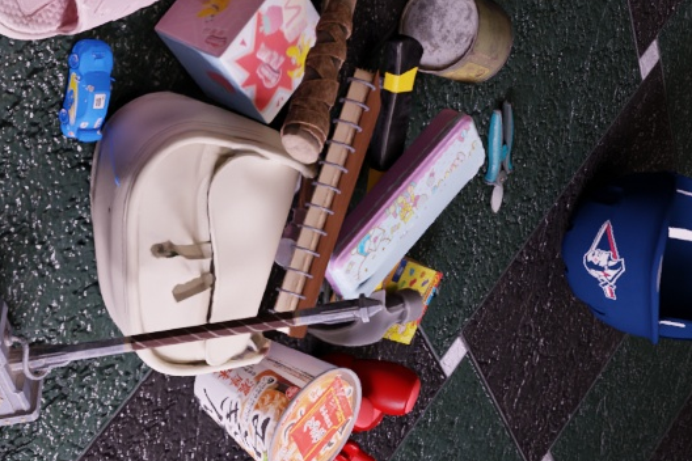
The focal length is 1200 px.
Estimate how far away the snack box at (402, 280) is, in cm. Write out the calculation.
Edge pixels: (423, 263), (385, 339)
Physical span ≈ 9.3 cm
Apparent span = √((423 - 385)² + (339 - 263)²) = 85 px
Distance = focal length × physical span / apparent span = 1200 × 9.3 / 85 = 131.3 cm
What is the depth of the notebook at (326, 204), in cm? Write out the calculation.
Edge pixels: (367, 69), (289, 310)
Physical span ≈ 21.5 cm
Apparent span = √((367 - 289)² + (310 - 69)²) = 253 px
Distance = focal length × physical span / apparent span = 1200 × 21.5 / 253 = 102.0 cm
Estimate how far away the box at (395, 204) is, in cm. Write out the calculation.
Edge pixels: (473, 121), (332, 287)
Physical span ≈ 21.1 cm
Apparent span = √((473 - 332)² + (287 - 121)²) = 218 px
Distance = focal length × physical span / apparent span = 1200 × 21.1 / 218 = 116.1 cm
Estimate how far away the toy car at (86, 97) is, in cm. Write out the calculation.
Edge pixels: (97, 39), (79, 142)
Physical span ≈ 7.7 cm
Apparent span = √((97 - 79)² + (142 - 39)²) = 105 px
Distance = focal length × physical span / apparent span = 1200 × 7.7 / 105 = 88.0 cm
